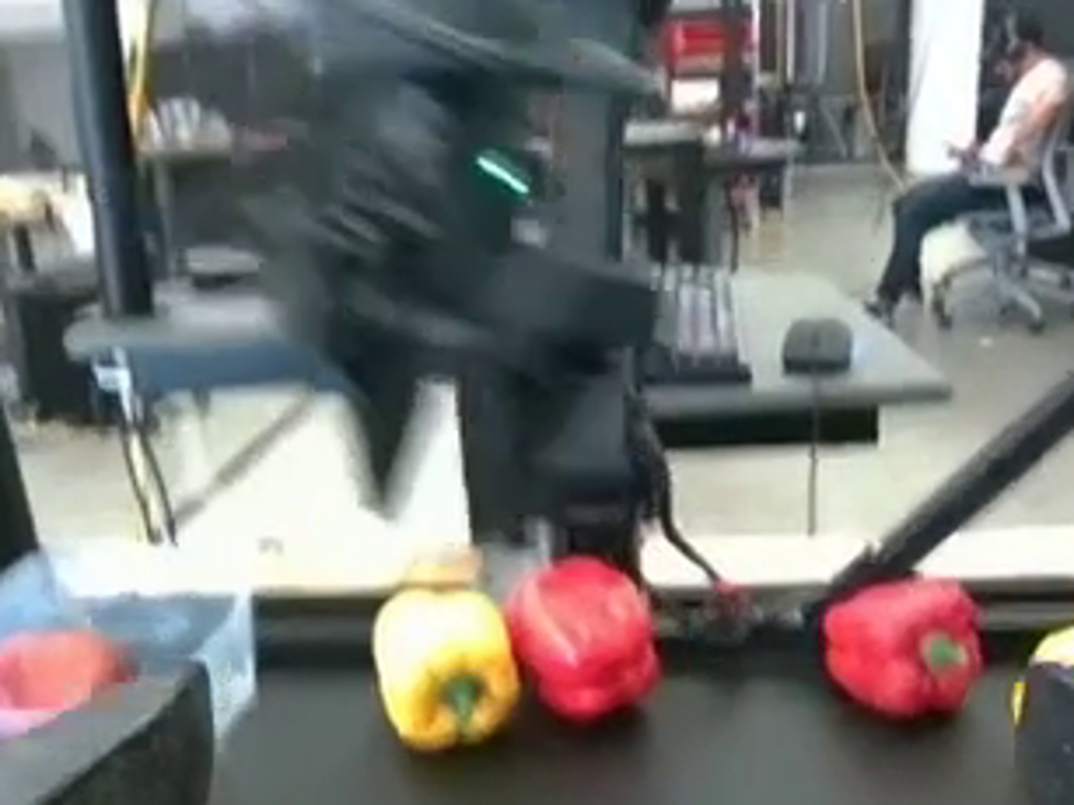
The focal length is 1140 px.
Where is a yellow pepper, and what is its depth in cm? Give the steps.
Position in the image: (446, 659)
Opposite edges: (430, 586), (461, 744)
Apparent size = sqrt((461 - 430)^2 + (744 - 586)^2) = 161 px
Real size ≈ 8.5 cm
Depth = focal length * real size / apparent size = 1140 * 8.5 / 161 = 60.2 cm
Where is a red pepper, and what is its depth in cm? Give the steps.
Position in the image: (904, 659)
Opposite edges: (826, 657), (979, 642)
Apparent size = sqrt((979 - 826)^2 + (657 - 642)^2) = 154 px
Real size ≈ 8.0 cm
Depth = focal length * real size / apparent size = 1140 * 8.0 / 154 = 59.2 cm
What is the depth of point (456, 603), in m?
0.610
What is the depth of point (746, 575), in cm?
73.9
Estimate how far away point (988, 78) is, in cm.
523.4
